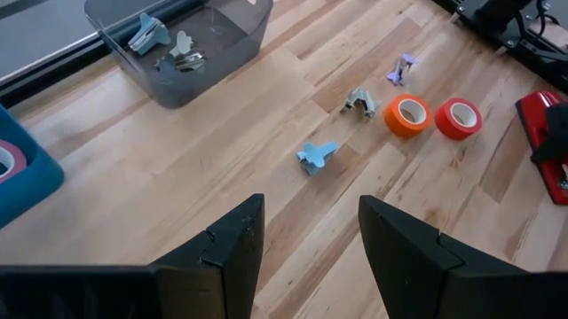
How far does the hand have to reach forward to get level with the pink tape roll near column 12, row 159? 6.8 inches
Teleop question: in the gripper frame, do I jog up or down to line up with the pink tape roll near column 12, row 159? Down
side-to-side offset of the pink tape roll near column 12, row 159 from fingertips Left 11.3 inches
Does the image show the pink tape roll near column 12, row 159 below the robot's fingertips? No
